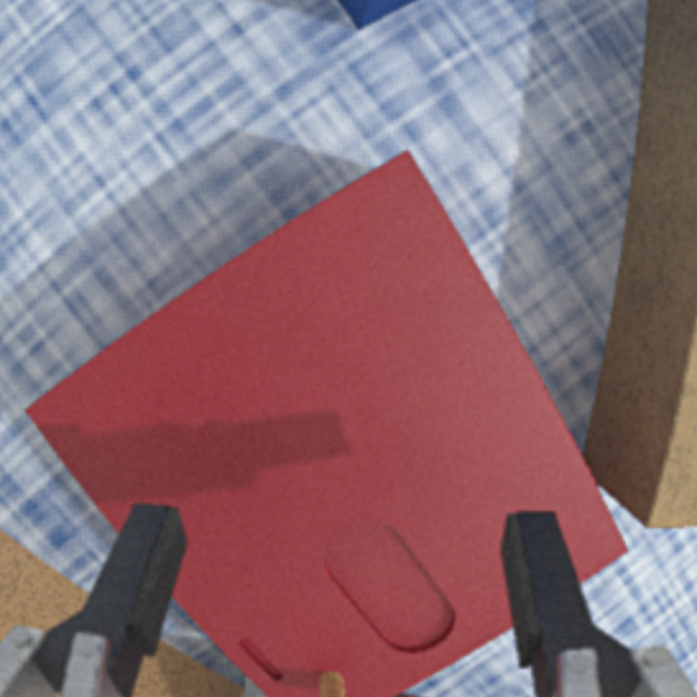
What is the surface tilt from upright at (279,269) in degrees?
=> 90
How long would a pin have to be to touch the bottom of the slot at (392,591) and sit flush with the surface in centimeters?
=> 0.4
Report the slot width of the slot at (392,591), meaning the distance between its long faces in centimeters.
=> 2.6
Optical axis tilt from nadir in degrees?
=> 12
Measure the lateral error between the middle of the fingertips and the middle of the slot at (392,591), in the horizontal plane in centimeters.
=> 4.9
